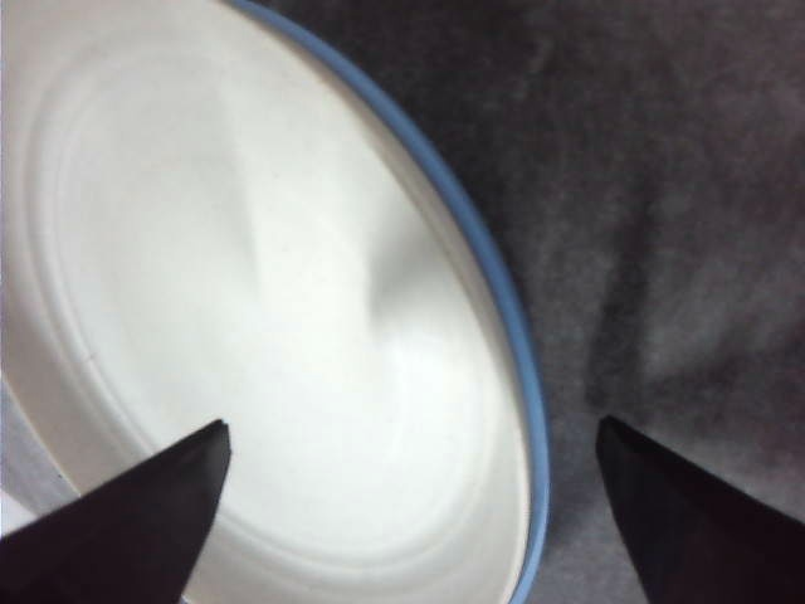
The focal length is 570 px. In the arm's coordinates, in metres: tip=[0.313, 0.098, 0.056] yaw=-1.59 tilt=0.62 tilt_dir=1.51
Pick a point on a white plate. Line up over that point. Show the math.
White plate: pixel (230, 248)
Where the gripper would land: (470, 394)
Error right in the picture ≈ -0.082 m
Error up in the picture ≈ 0.025 m
Picture right, in the arm's axes = (cos(yaw), sin(yaw)) = (cos(-1.59), sin(-1.59)) = (-0.019, -1.000)
Picture up, in the arm's axes = (-sin(yaw), cos(yaw)) = (1.000, -0.019)
Move = error right × picture right + error up × picture up = -0.082 × (-0.019, -1.000) + 0.025 × (1.000, -0.019) = (0.027, 0.082) m
Goal = tip + move = (0.313, 0.098) + (0.027, 0.082) = (0.340, 0.180) m
Distance to move = √(0.027² + 0.082²) = 0.086 m
Lined up already (within 0.02 m)? 0.086 ≥ 0.02, so no
